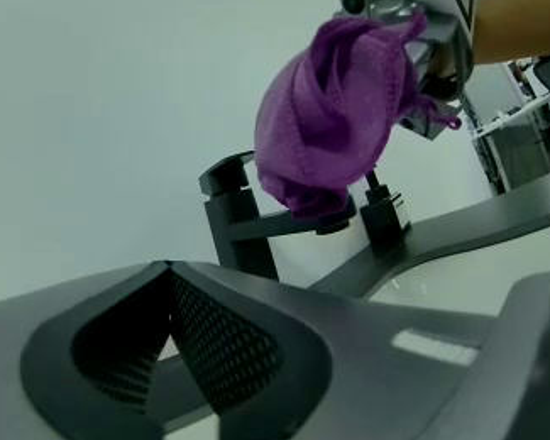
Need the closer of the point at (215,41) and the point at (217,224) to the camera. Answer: the point at (217,224)
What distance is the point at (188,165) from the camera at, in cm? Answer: 30.4 centimetres
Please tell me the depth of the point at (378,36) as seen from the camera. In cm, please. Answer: 10.4 centimetres
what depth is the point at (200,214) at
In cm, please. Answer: 30.6 centimetres
